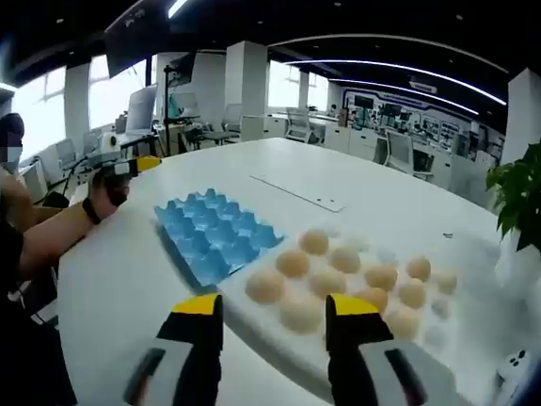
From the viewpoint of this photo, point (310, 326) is 164 millimeters away.
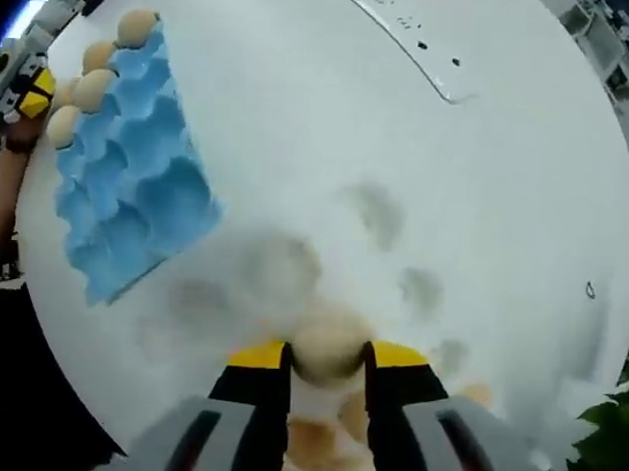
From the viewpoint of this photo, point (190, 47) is 148 millimeters away.
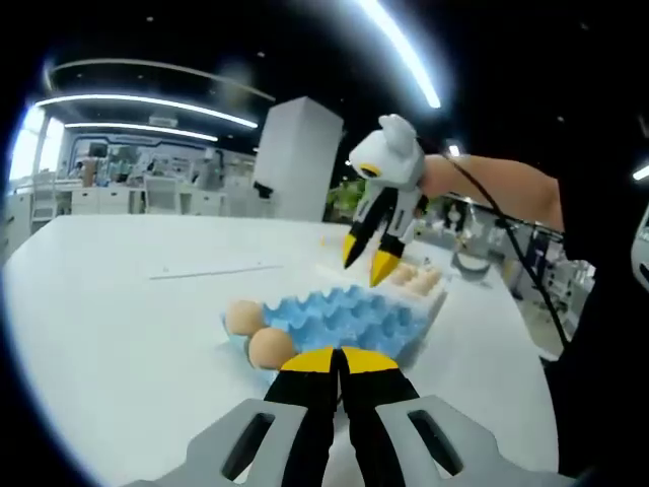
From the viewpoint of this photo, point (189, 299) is 245 millimeters away.
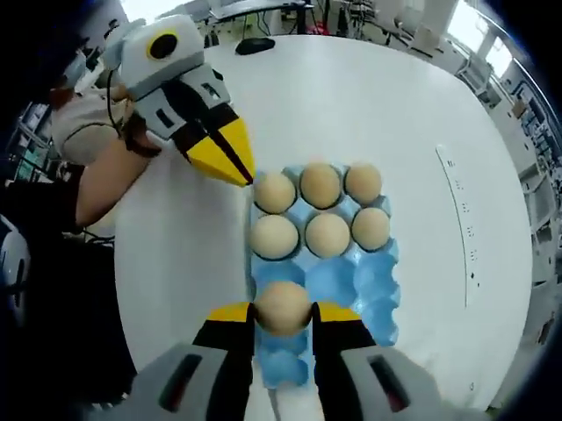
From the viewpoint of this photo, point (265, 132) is 244 millimeters away.
